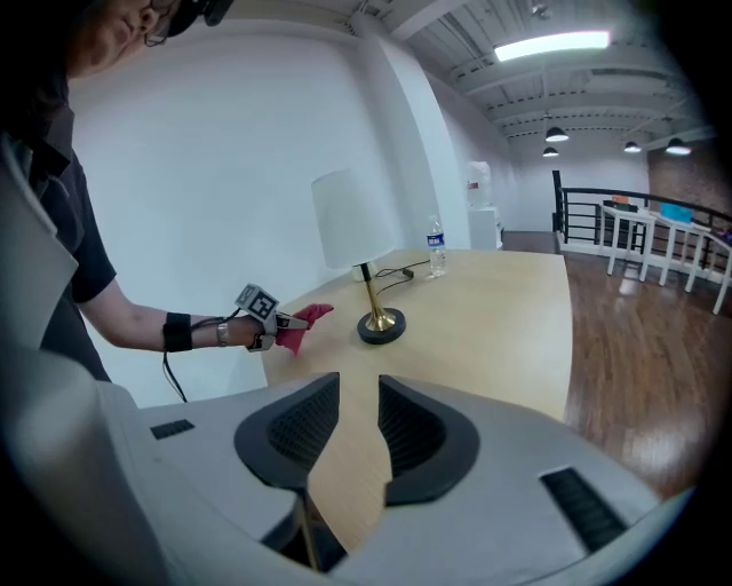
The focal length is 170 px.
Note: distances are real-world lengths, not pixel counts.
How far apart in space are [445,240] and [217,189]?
1503mm

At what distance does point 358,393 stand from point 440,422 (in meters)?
0.294

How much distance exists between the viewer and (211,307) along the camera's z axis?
2.149 ft

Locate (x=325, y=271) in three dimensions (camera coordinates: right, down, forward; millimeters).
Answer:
(-225, -103, 998)

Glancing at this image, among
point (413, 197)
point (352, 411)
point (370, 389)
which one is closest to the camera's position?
point (352, 411)

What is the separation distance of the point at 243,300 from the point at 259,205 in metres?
0.623

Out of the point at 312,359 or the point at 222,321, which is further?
the point at 312,359

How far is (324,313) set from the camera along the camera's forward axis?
1.700 feet

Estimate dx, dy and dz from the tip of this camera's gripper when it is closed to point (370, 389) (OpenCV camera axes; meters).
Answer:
(0.019, 0.141, 0.198)

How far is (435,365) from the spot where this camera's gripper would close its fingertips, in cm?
27.0

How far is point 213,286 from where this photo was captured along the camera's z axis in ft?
2.148

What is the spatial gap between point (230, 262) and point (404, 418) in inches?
36.06

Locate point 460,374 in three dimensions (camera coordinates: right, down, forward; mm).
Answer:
(177, 156, 271)

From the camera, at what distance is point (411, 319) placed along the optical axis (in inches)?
18.37

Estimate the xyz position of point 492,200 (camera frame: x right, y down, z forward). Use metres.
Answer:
(1.413, -0.970, 1.509)

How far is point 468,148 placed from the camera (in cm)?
228.4

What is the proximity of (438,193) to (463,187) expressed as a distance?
2.317 feet

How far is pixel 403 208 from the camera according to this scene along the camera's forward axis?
131.0cm

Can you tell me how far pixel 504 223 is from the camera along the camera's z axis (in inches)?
133.43

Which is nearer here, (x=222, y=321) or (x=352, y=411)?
(x=352, y=411)

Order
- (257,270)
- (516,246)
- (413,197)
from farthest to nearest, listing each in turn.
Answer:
1. (516,246)
2. (413,197)
3. (257,270)

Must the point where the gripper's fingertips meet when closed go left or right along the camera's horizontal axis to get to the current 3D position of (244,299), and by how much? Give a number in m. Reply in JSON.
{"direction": "left", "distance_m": 0.275}

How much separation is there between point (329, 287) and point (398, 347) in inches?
23.59

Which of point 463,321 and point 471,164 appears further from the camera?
point 471,164

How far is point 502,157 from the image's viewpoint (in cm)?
324.5

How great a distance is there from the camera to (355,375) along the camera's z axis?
34.5cm

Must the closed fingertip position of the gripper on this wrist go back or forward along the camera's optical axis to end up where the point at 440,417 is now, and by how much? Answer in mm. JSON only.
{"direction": "back", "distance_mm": 51}
